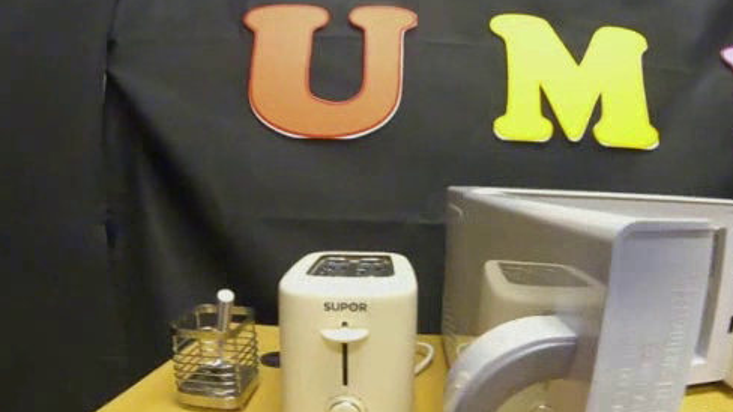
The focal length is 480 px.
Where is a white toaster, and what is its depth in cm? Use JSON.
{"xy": [344, 293], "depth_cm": 37.0}
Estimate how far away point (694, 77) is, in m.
0.801
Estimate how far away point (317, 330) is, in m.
0.367
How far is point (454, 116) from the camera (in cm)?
81.3
